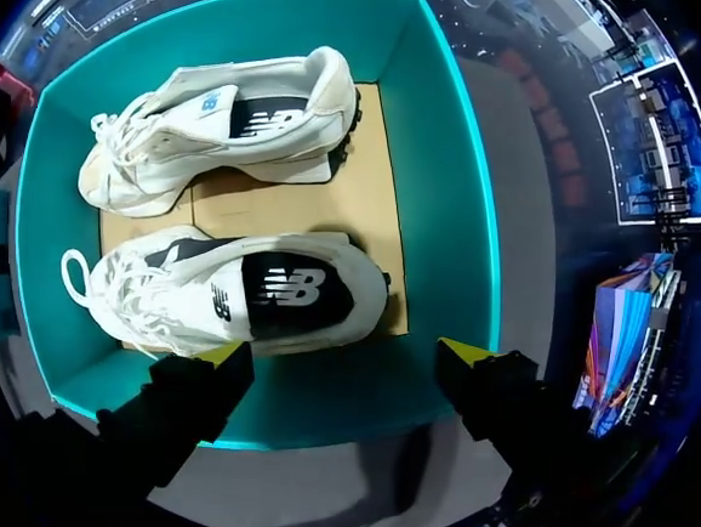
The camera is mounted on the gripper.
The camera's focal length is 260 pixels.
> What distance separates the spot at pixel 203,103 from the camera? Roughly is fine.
Approx. 14 cm.
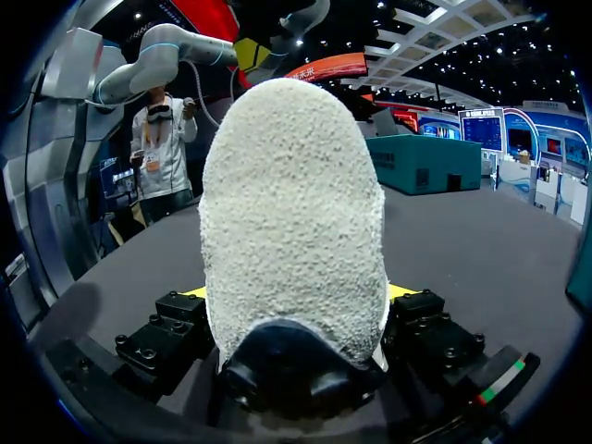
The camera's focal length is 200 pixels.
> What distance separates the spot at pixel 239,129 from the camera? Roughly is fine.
Approx. 6 cm.
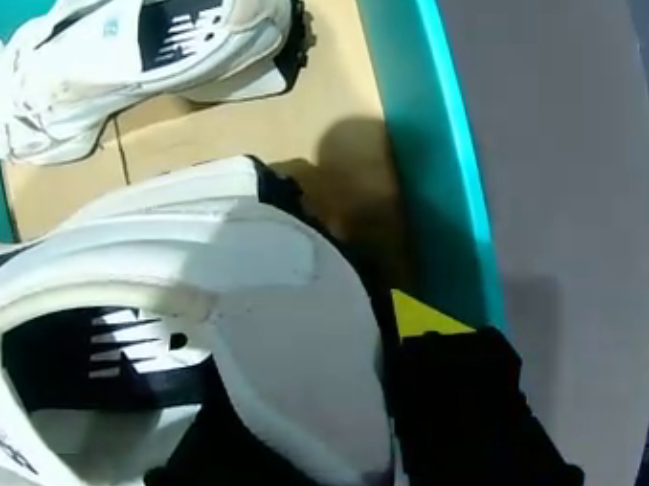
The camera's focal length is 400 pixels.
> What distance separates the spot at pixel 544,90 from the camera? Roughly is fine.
Approx. 29 cm.
